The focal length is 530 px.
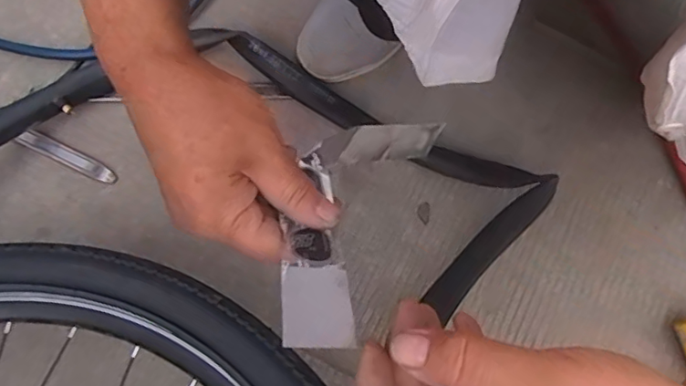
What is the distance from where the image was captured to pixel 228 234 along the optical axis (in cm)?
25.8

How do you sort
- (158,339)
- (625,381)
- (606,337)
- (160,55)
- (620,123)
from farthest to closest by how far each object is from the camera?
(620,123) → (606,337) → (158,339) → (160,55) → (625,381)

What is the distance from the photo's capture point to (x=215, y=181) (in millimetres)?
250

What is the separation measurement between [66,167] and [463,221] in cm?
40.3

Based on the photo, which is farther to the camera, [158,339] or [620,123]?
[620,123]

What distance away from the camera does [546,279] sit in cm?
51.6

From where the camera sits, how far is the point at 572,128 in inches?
21.92

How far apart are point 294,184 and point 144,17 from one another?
0.352ft

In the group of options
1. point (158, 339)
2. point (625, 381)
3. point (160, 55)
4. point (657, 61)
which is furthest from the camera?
point (657, 61)

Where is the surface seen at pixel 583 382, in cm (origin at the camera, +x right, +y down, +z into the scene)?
(8.0, 6.3, 18.0)

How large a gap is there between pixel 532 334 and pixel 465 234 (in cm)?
10.8

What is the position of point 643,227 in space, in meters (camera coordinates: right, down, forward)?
(0.296, 0.034, 0.528)

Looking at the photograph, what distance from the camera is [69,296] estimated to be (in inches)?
15.44

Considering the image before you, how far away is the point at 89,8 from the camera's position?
0.249 metres

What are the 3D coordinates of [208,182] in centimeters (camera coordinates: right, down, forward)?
(-6.4, -0.5, 24.9)

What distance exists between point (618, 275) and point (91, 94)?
0.553 meters

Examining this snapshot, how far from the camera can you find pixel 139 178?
0.533m

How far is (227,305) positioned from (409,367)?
0.208 m

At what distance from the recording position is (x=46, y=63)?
1.854 feet

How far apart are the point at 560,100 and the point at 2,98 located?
0.595 metres

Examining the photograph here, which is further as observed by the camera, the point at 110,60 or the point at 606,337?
the point at 606,337

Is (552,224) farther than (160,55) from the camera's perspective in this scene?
Yes

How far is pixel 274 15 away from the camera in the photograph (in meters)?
0.598
